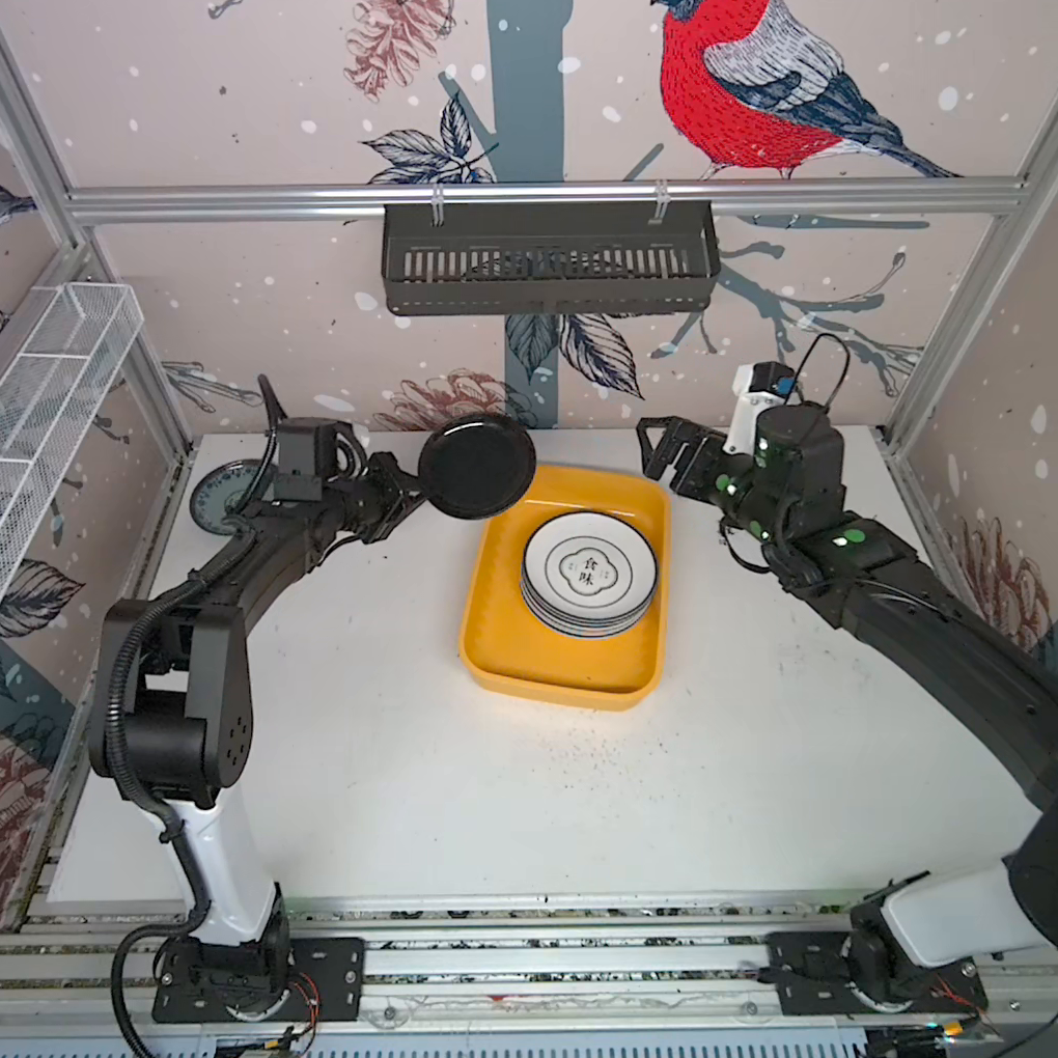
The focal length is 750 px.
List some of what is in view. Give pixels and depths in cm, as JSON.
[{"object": "black hanging wire basket", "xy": [659, 255], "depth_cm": 95.3}]
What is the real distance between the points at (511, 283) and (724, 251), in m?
0.297
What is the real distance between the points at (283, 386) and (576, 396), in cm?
46.5
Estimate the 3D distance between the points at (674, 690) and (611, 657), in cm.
8.8
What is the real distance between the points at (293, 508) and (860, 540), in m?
0.505
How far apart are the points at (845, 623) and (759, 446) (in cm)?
15.4
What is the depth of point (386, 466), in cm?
85.6
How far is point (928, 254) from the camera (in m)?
1.024
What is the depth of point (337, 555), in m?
0.805
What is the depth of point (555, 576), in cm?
100.8
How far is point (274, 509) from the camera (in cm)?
73.1
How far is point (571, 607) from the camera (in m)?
0.971
